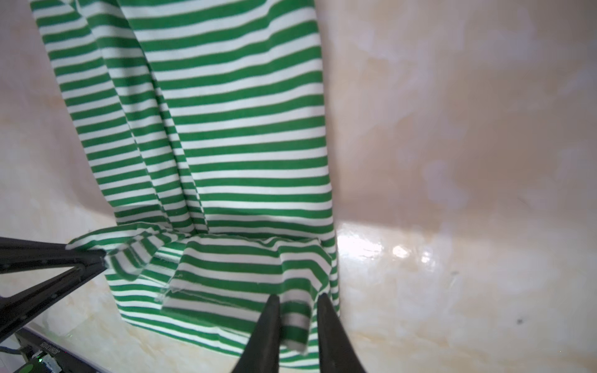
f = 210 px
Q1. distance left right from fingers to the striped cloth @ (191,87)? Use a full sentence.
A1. Measured sideways from the fingers, the position of the striped cloth @ (191,87) is 2 in to the left.

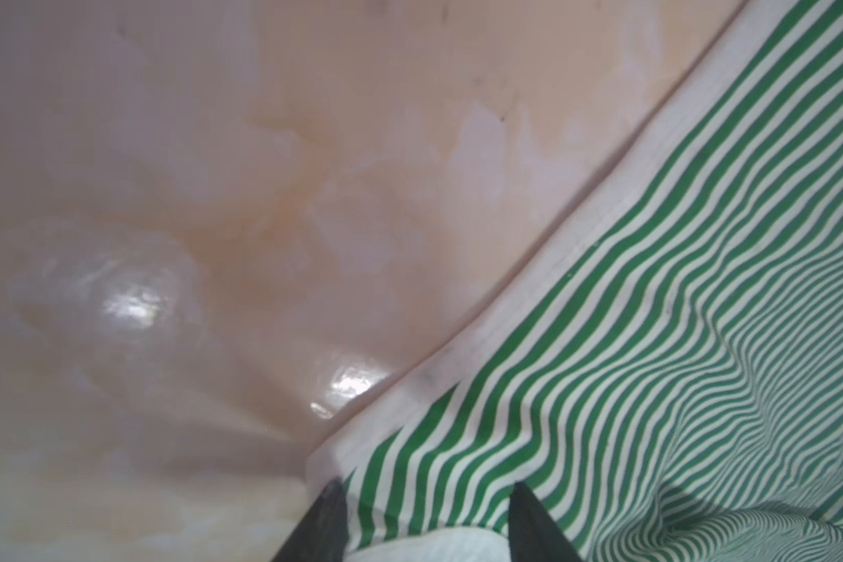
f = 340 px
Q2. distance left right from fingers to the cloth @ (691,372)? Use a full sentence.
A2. Measured sideways from the fingers, the position of the cloth @ (691,372) is 5 in to the right.

